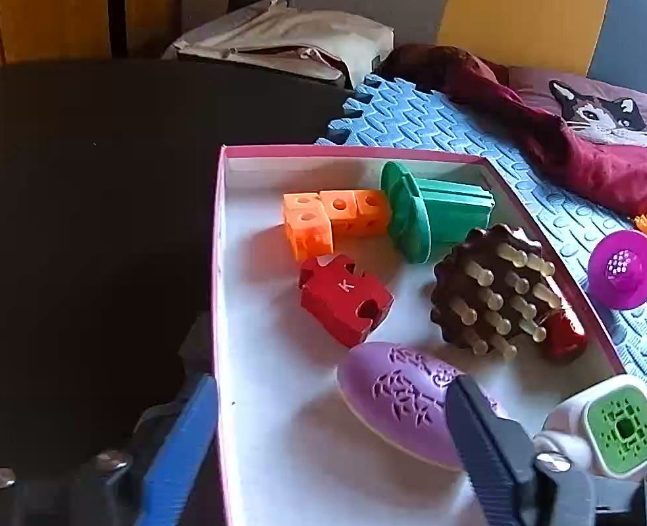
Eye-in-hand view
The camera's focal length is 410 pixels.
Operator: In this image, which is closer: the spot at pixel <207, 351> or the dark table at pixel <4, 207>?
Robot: the spot at pixel <207, 351>
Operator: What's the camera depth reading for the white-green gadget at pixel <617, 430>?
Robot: 12.1 centimeters
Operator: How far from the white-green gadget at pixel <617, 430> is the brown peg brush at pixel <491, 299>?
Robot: 8.1 centimeters
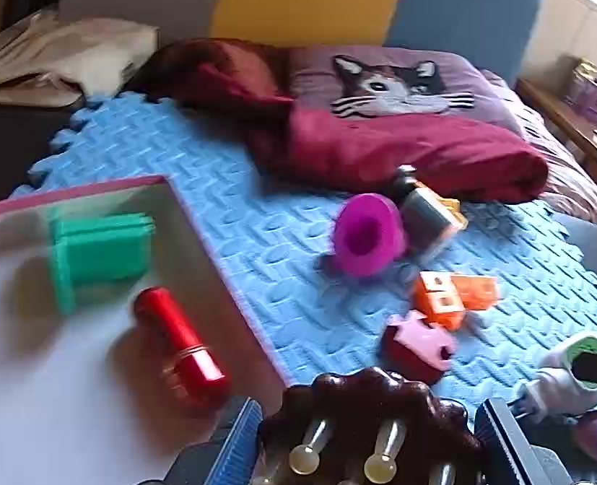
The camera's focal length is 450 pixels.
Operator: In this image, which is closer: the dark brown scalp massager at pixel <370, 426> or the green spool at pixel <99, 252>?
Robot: the dark brown scalp massager
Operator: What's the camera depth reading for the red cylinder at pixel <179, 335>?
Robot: 20.6 centimeters
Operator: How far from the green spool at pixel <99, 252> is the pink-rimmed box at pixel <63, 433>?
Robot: 9.7 centimeters
